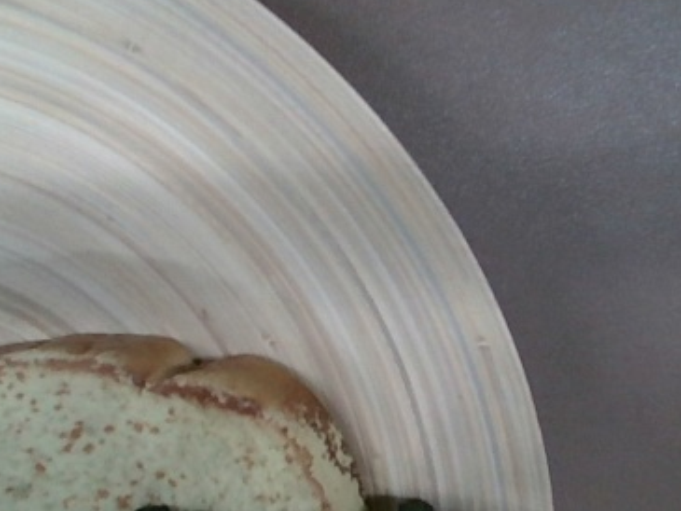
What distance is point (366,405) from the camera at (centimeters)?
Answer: about 15.1 cm
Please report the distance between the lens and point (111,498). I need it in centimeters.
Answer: about 15.5 cm
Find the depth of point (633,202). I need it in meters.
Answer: about 0.173 m
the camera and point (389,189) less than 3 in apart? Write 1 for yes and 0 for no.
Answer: 0
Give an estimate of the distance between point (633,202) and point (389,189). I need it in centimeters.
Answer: about 7.2 cm
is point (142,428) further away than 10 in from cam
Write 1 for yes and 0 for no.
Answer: 0
